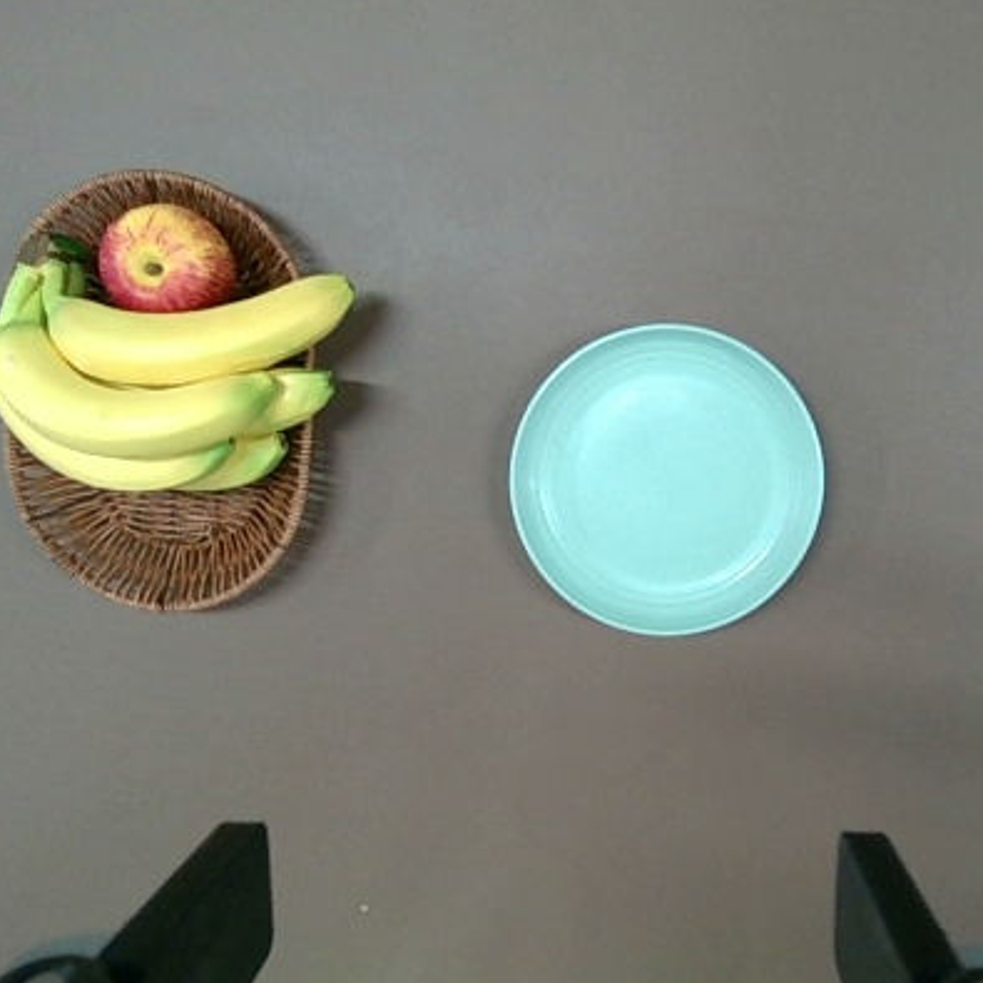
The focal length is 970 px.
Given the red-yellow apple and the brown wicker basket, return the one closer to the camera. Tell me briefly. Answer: The red-yellow apple is in front.
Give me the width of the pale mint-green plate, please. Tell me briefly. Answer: 0.200 m wide.
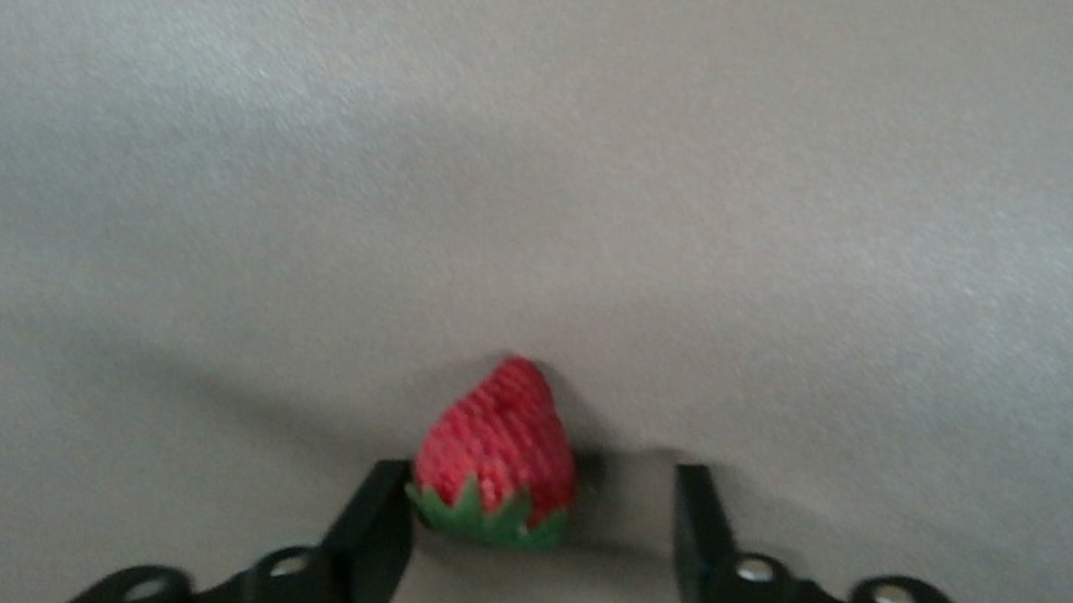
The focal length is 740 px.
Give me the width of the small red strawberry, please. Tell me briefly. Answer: 0.030 m wide.
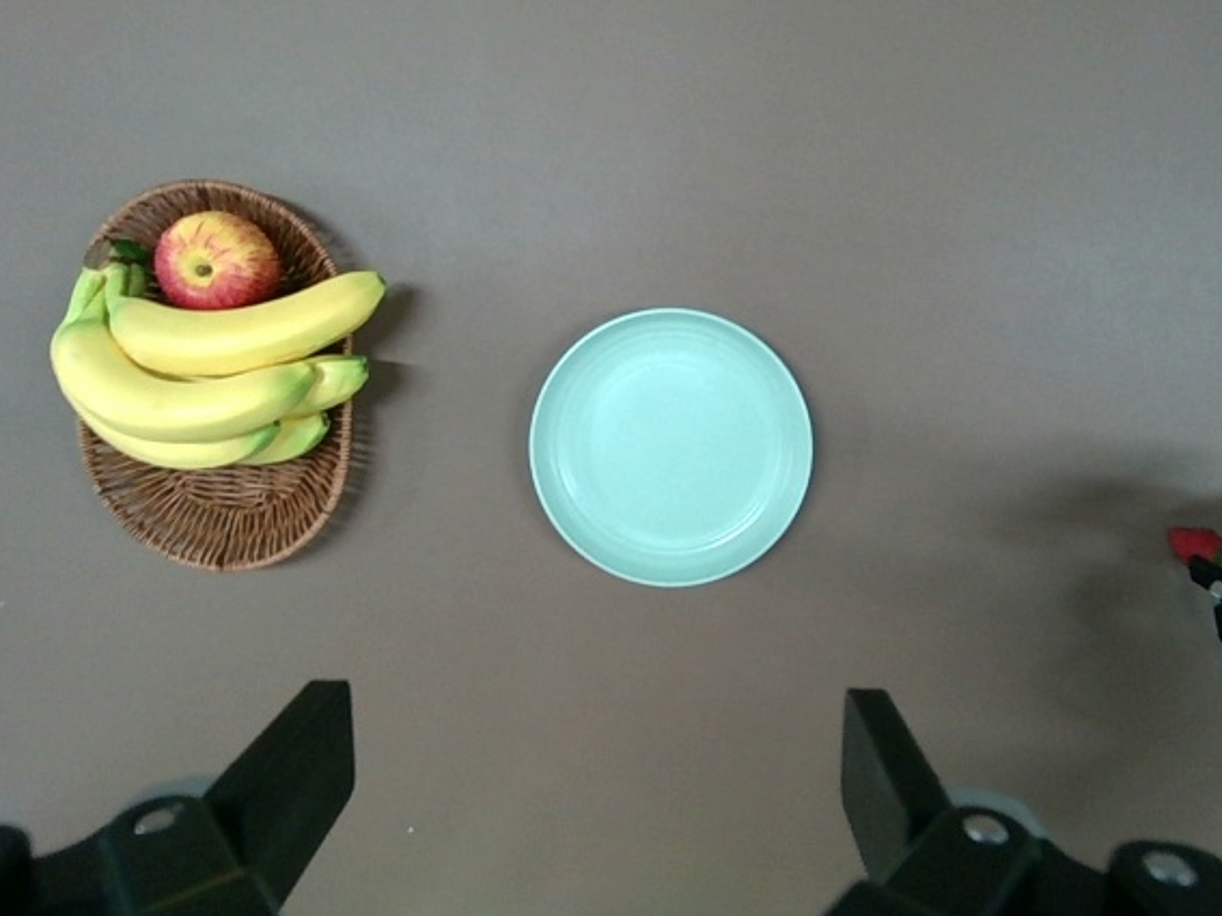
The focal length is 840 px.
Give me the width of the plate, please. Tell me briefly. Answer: 0.200 m wide.
